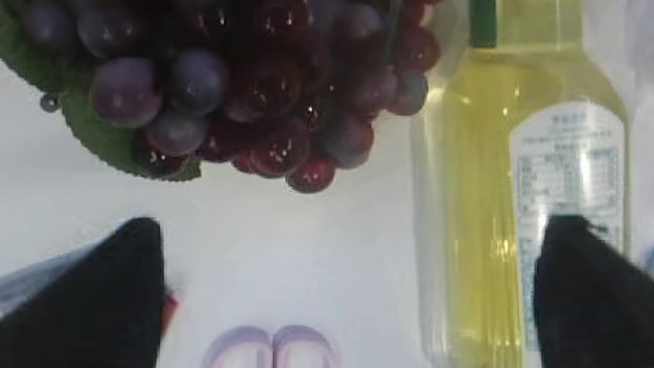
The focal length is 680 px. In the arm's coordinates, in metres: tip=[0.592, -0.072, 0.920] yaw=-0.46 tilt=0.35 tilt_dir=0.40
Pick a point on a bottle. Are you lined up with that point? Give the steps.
Bottle: at (528, 174)
Going straight down, the gripper lands at: (282, 161)
Error right in the picture ~ 0.085 m
Error up in the picture ~ -0.010 m
Picture right, in the arm's axes = (cos(yaw), sin(yaw)) = (cos(-0.46), sin(-0.46)) = (0.896, -0.444)
Picture up, in the arm's axes = (-sin(yaw), cos(yaw)) = (0.444, 0.896)
Move = error right * picture right + error up * picture up = 0.085 * (0.896, -0.444) + (-0.010) * (0.444, 0.896) = (0.072, -0.047) m
New position = tip + move = (0.592, -0.072) + (0.072, -0.047) = (0.664, -0.119) m
Length of the move = sqrt(0.072**2 + (-0.047)**2) = 0.086 m
Lined up (within 0.02 m)? 0.086 >= 0.02, so no
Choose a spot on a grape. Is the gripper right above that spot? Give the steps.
Grape: at (206, 2)
Going straight down, the gripper lands at: (282, 161)
Error right in the picture ~ -0.022 m
Error up in the picture ~ 0.046 m
Picture right, in the arm's axes = (cos(yaw), sin(yaw)) = (cos(-0.46), sin(-0.46)) = (0.896, -0.444)
Picture up, in the arm's axes = (-sin(yaw), cos(yaw)) = (0.444, 0.896)
Move = error right * picture right + error up * picture up = -0.022 * (0.896, -0.444) + 0.046 * (0.444, 0.896) = (0.001, 0.051) m
New position = tip + move = (0.592, -0.072) + (0.001, 0.051) = (0.593, -0.021) m
Length of the move = sqrt(0.001**2 + 0.051**2) = 0.051 m
Lined up (within 0.02 m)? 0.051 >= 0.02, so no
